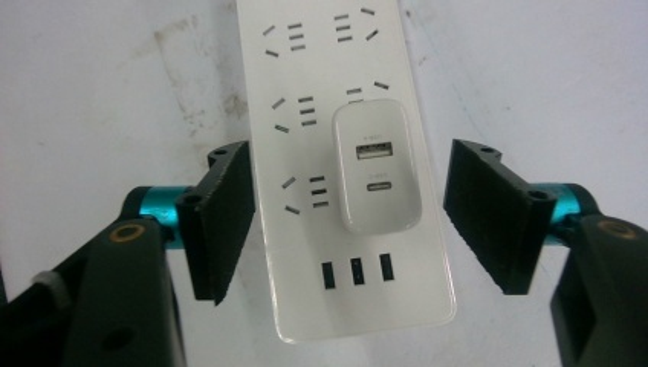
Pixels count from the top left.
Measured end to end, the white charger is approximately 0.046 m.
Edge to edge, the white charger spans 0.025 m.
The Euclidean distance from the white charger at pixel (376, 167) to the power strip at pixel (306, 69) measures 0.084 m.
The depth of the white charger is 0.113 m.
